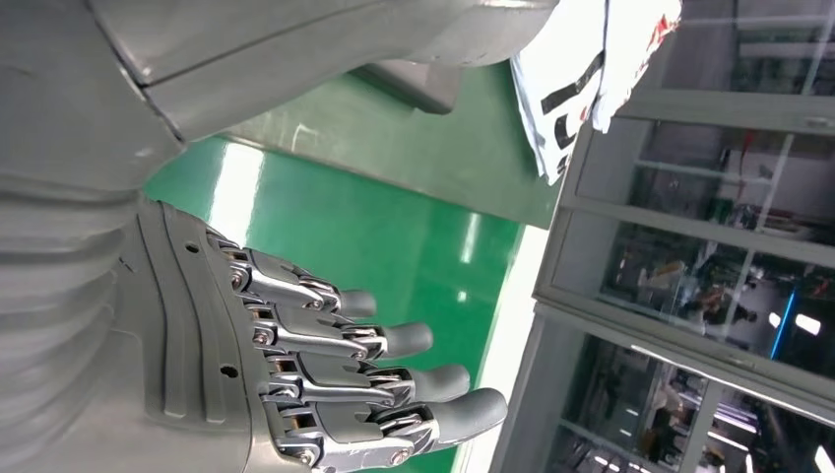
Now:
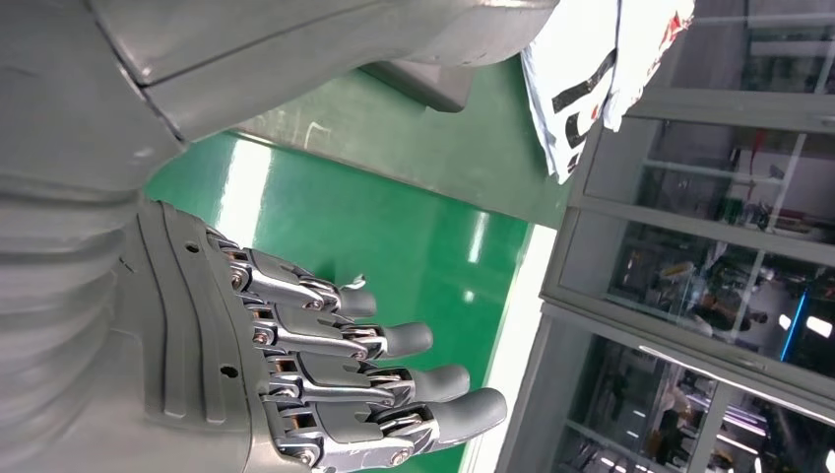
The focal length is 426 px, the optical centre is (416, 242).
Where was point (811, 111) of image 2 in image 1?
[799, 112]
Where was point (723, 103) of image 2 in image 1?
[712, 104]
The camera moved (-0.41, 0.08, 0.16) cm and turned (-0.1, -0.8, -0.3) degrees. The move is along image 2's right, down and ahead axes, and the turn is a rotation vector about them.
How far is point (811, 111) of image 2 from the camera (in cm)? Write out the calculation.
Match in image 1: (799, 112)
Lens distortion: small
Without the rotation = (799, 112) rotated by (0.1, 0.8, 0.3) degrees = (811, 112)
Shift in y = 112 − 111 = 1 px, too small to triangulate
Depth by eye ≈ 173.7 cm
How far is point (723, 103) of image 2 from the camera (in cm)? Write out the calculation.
Match in image 1: (712, 104)
Lens distortion: small
Without the rotation = (712, 104) rotated by (0.1, 0.8, 0.3) degrees = (722, 103)
Shift in x = 722 − 723 = -1 px, too small to triangulate
Depth by eye ≈ 192.1 cm
